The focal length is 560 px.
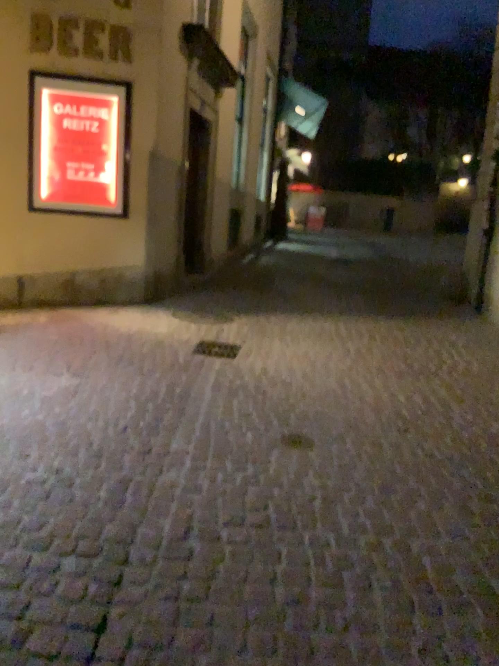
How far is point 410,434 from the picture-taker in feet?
10.9

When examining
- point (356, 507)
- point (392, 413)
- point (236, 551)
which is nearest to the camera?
point (236, 551)

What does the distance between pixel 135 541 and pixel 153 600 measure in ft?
1.08

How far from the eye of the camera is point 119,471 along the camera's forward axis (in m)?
2.63

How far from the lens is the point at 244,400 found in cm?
373

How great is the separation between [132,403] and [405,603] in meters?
2.08

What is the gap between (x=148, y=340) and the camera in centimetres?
492

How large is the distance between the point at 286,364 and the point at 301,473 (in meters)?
1.90

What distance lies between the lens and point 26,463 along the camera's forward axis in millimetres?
2578

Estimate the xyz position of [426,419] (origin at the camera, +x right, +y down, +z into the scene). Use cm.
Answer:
(113, 59, 357)

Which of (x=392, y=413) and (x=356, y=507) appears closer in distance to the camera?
(x=356, y=507)

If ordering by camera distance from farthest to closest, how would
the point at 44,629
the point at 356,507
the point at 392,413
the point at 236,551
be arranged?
the point at 392,413, the point at 356,507, the point at 236,551, the point at 44,629

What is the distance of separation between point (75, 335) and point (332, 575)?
3.43 m

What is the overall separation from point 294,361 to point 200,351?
2.63 feet

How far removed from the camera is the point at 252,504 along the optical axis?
244 cm

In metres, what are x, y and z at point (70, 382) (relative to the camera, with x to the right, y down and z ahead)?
(-1.18, 0.37, 3.70)

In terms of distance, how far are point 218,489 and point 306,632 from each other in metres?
0.90

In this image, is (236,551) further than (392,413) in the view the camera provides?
No

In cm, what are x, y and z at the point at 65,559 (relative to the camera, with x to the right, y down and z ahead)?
(-65, 82, 198)

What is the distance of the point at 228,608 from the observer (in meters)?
1.82

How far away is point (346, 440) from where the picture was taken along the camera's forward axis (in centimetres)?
319

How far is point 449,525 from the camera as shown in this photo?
7.77ft
